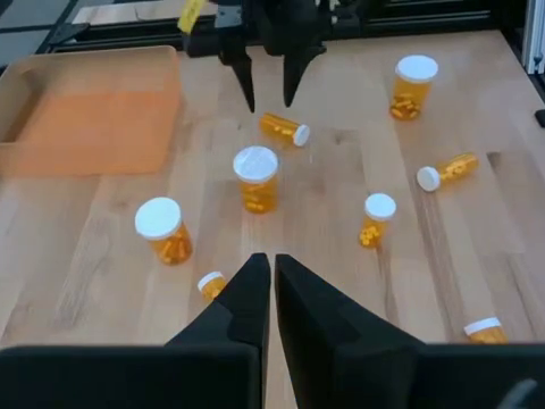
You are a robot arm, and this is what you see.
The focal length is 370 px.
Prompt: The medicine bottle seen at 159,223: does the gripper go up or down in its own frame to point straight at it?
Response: You'd move down.

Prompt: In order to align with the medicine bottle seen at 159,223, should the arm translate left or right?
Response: For the medicine bottle seen at 159,223, it's left.

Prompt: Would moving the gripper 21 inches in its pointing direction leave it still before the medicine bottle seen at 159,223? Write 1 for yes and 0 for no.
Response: 0

